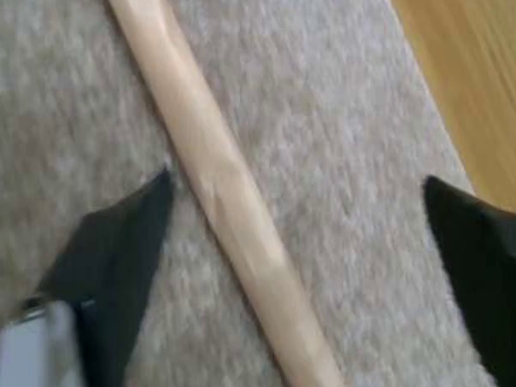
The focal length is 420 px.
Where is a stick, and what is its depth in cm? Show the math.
Position in the image: (218, 179)
Opposite edges: (195, 197), (249, 172)
Size in pixels = sqrt((249 - 195)^2 + (197 - 172)^2) = 60 px
True size ≈ 1.8 cm
Depth = focal length * true size / size in pixels = 420 * 1.8 / 60 = 12.6 cm
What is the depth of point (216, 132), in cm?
13.0
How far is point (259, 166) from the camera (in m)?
0.166
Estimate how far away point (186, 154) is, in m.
0.132
